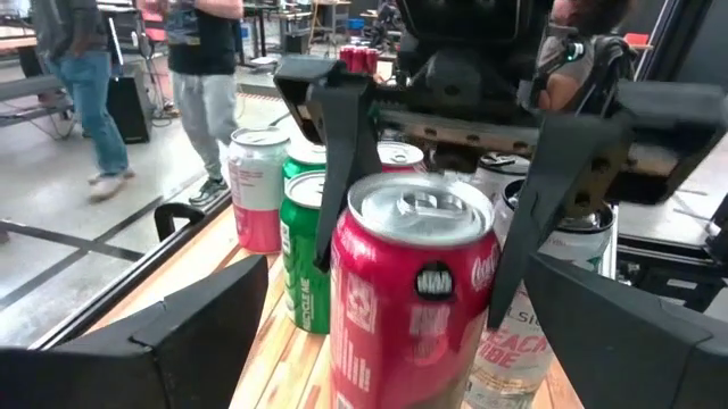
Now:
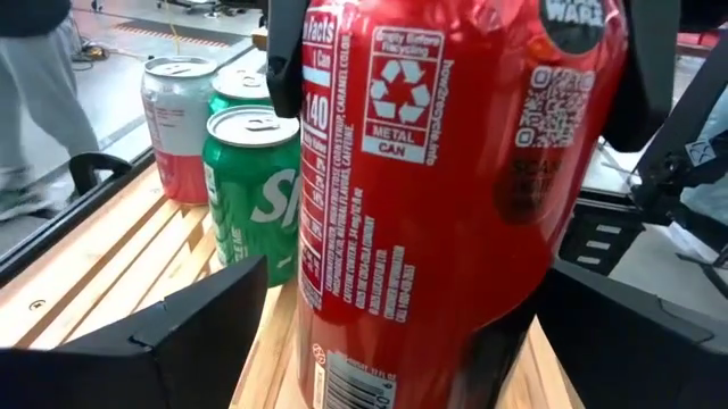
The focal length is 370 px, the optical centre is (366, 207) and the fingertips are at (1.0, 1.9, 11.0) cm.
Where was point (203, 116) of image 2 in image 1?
[277, 177]
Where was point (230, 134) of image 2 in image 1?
[303, 197]
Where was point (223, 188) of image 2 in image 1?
[295, 242]
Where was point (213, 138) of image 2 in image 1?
[289, 199]
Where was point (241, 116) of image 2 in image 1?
[313, 180]
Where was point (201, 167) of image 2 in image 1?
[275, 222]
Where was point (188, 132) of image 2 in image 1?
[264, 191]
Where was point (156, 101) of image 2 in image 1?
[240, 165]
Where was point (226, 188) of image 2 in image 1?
[298, 242]
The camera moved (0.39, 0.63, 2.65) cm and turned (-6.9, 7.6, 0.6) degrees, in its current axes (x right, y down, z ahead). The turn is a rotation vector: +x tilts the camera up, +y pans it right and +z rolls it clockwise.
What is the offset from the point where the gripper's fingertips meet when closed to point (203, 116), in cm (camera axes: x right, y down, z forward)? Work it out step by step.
Same point in image 1: (277, 177)
Lens distortion: small, but the point shifts too little to triangulate reliably
Estimated depth ~ 29.4 cm
Right of the camera ~ -13.1 cm
Down from the camera ~ -7.3 cm
From the fingertips = (right, down, depth) - fingertips = (-13.1, -7.3, 29.4) - (1.0, 1.9, 11.0) = (-14.1, -9.2, 18.4) cm
Would closing now pinch that exact spot? no
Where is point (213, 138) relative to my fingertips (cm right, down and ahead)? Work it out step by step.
Same point in image 1: (289, 199)
Lens distortion: small
With the camera's turn undone = (289, 199) rotated by (6.9, -7.6, -0.6) degrees = (235, 154)
Disparity in x = 235 - 213 = 22 px
Pixels from centre = 235 - 366 = -131 px
Depth = (focal length * move right - pixels from centre * move ahead) / disparity = (370 * 0.39 - (-131) * 2.65) / 22 = (144.3 - (-347.15)) / 22 = 491.45 / 22 = 22.3 cm
Right of the camera = (x - centre x) * depth / focal length = (213 - 366) * 22.3 / 370 = -9.2 cm
Down from the camera = (y - centre y) * depth / focal length = (138 - 207) * 22.3 / 370 = -4.2 cm
From the fingertips = (right, down, depth) - fingertips = (-9.2, -4.2, 22.3) - (1.0, 1.9, 11.0) = (-10.2, -6.1, 11.3) cm
Would closing now pinch that exact spot? no
